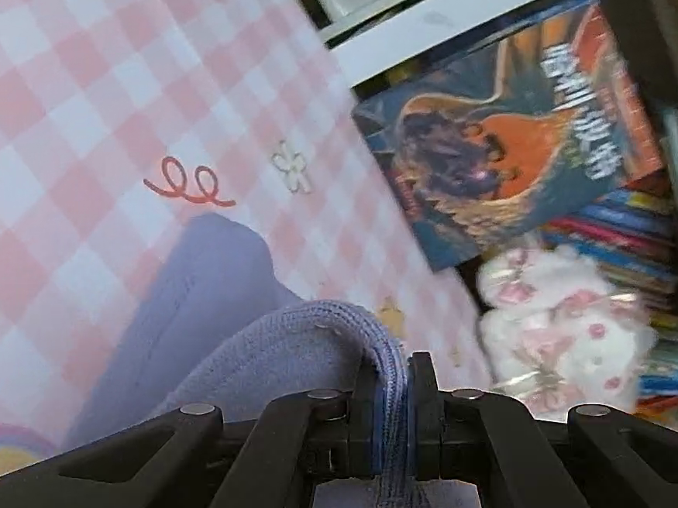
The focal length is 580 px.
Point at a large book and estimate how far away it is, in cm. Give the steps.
Position in the image: (523, 128)
Edges: (393, 190), (629, 74)
Apparent size = √((629 - 393)² + (190 - 74)²) = 263 px
True size ≈ 23.0 cm
Depth = focal length × true size / apparent size = 580 × 23.0 / 263 = 50.7 cm
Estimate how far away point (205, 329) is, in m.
0.248
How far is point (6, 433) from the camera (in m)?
0.153
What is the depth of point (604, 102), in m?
0.469
